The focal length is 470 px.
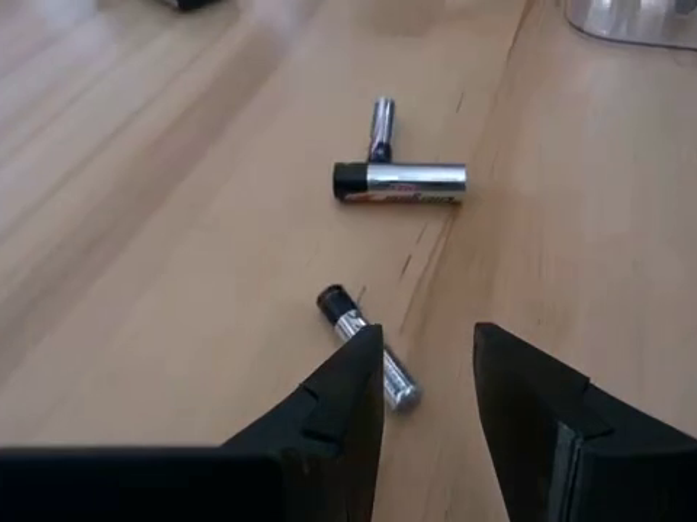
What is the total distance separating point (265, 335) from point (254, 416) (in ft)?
0.085

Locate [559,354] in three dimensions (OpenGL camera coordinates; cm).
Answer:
(6.3, -2.8, -13.5)

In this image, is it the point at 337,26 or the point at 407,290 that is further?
the point at 337,26

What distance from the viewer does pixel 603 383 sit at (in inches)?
5.07

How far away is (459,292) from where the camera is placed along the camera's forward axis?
0.501ft

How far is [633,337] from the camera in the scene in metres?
0.136

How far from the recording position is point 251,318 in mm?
154

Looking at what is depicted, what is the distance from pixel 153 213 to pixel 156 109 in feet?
0.241

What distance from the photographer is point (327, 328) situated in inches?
5.86

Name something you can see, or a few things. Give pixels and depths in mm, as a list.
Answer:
- thin battery (398, 383): 128 mm
- desk (127, 219): 188 mm

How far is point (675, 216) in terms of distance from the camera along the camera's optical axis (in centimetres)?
16.3

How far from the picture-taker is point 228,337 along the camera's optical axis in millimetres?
151

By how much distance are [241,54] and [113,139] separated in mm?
85

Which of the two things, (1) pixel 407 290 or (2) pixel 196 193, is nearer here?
(1) pixel 407 290

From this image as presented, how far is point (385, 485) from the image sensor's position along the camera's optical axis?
0.119 metres

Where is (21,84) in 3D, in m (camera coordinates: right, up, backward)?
(-0.174, 0.094, -0.261)

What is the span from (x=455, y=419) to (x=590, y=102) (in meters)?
0.165

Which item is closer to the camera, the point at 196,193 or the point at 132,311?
the point at 132,311
